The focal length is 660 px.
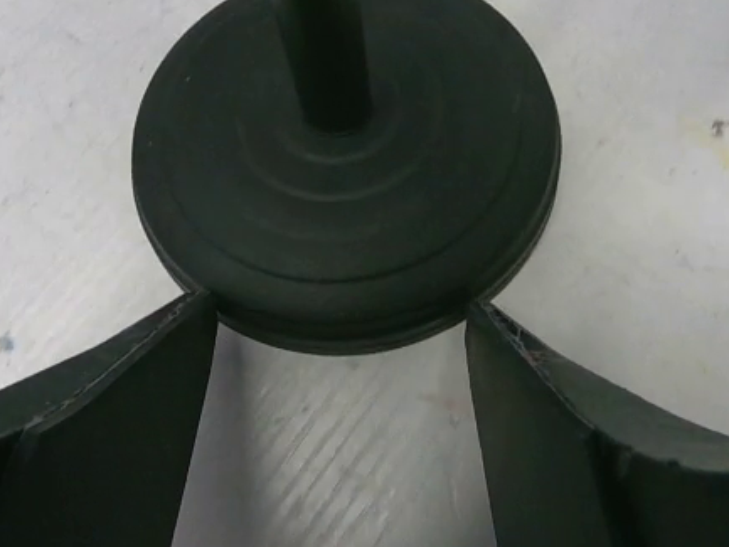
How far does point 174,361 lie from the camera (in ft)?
0.403

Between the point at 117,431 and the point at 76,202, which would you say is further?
the point at 76,202

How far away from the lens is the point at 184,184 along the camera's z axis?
159 mm

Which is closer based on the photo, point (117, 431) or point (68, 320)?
point (117, 431)

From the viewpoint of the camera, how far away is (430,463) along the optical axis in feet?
0.480

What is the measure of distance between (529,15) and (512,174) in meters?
0.063

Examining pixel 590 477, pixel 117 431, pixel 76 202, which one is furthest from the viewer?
pixel 76 202

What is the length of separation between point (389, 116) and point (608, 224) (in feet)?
0.197

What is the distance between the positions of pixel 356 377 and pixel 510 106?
0.248 ft

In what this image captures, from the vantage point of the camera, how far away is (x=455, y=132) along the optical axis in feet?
0.517

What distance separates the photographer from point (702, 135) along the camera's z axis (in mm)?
170

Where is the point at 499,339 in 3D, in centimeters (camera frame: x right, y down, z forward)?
(2.3, 1.1, 11.7)

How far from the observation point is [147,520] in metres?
0.111

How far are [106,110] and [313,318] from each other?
9.4cm

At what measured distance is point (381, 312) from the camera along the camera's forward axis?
0.145 meters

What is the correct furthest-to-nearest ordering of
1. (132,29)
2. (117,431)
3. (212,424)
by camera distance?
1. (132,29)
2. (212,424)
3. (117,431)

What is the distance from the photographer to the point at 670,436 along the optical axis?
0.075 m

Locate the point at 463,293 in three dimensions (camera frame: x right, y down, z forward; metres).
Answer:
(0.022, 0.004, 0.148)

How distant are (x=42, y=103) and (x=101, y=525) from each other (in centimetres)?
14.1

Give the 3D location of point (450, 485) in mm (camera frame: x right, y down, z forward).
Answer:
(18, 45, 144)

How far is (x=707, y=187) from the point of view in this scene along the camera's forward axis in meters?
0.165

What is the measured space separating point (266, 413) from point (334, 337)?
2.4cm

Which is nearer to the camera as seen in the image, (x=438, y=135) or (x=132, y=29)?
(x=438, y=135)
